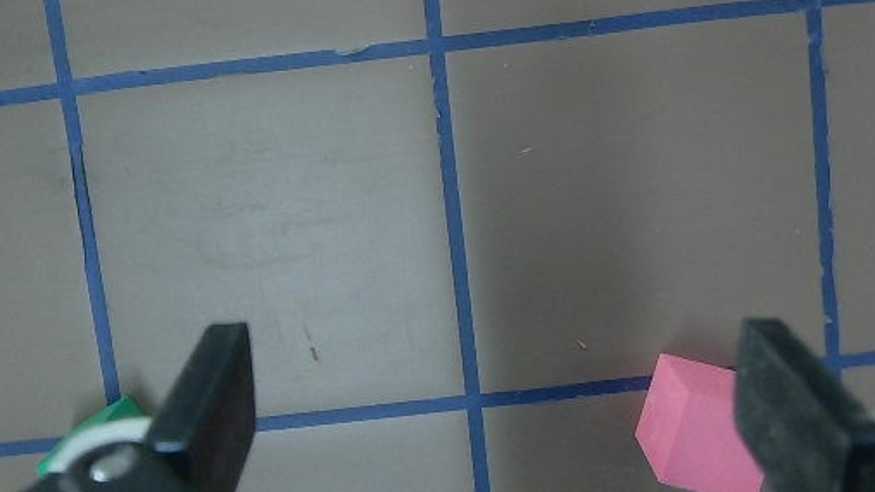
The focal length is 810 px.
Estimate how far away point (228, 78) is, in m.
0.51
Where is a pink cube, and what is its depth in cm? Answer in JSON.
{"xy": [701, 427], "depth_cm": 47.1}
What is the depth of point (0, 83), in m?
0.51
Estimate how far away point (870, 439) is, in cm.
10.7
